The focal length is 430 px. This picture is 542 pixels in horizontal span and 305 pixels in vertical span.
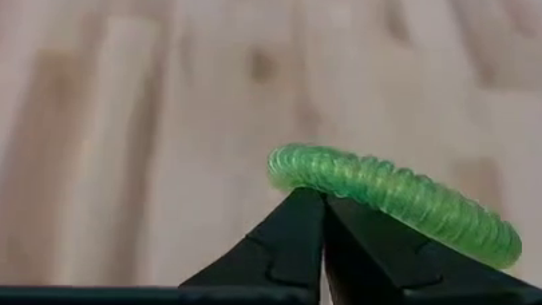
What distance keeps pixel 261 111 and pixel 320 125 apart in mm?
41

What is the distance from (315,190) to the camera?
101 mm

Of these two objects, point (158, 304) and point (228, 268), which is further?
point (228, 268)

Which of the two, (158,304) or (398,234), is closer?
(158,304)

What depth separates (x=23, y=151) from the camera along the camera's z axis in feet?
0.862

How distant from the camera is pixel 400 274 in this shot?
6.1 centimetres

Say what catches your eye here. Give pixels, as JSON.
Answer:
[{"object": "green coiled ring", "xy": [400, 197]}]

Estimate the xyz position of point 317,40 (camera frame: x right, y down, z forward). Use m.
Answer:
(0.036, -0.087, 0.337)

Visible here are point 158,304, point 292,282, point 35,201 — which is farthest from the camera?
point 35,201

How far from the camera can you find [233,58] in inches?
12.54

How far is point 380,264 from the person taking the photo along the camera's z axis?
64 millimetres

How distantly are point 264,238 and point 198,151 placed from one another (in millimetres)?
208

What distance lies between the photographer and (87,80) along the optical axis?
29.5cm

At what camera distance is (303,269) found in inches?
2.52

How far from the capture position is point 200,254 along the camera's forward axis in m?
0.243

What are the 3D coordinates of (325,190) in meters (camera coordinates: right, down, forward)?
(0.013, 0.009, 0.101)

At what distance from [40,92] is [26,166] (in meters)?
0.056

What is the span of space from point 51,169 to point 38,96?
0.187 ft
